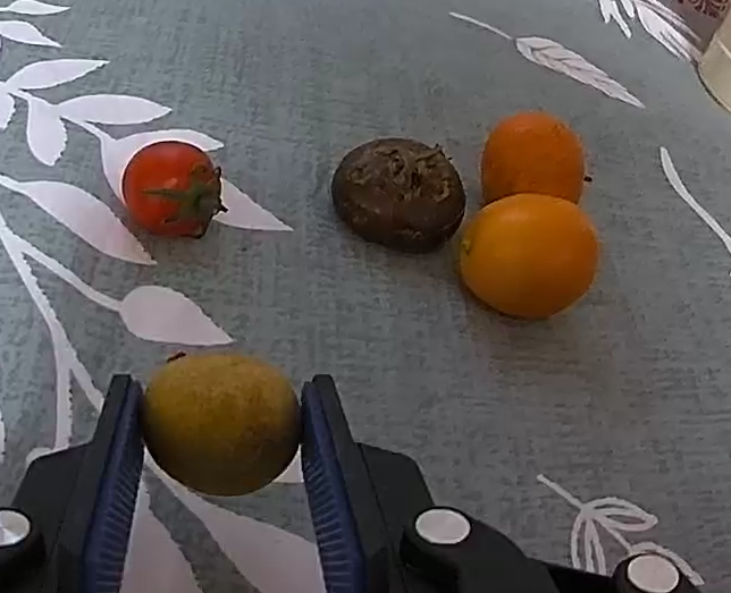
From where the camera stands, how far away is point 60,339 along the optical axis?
6.15 inches

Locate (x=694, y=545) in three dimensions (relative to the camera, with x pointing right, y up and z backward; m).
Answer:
(0.093, -0.069, -0.168)

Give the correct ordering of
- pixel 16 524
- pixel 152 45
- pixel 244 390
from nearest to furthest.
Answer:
pixel 16 524
pixel 244 390
pixel 152 45

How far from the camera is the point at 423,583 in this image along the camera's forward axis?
79mm

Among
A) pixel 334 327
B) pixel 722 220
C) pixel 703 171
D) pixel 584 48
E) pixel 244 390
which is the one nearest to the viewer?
pixel 244 390

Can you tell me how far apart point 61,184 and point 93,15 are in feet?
0.37

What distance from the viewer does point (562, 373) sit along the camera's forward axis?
19.9cm

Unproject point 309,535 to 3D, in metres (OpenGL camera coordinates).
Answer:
(-0.010, -0.051, -0.144)

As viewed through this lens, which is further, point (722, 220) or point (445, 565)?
point (722, 220)

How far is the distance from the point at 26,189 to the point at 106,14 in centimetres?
11.8

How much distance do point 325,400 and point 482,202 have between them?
14.4 centimetres

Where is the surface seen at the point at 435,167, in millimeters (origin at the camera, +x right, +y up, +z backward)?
(22, 39, -212)

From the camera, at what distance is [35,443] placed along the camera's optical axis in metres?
0.14

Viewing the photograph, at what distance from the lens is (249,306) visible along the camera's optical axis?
0.18m

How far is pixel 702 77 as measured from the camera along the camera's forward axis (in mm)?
423

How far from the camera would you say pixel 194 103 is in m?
0.23

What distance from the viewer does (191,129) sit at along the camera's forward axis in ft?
0.73

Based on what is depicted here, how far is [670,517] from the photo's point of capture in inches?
6.81

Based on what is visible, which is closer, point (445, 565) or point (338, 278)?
point (445, 565)

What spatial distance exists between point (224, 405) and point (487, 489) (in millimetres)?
82

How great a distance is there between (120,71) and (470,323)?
6.03 inches

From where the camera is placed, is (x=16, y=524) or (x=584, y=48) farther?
(x=584, y=48)

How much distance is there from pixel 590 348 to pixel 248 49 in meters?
0.17
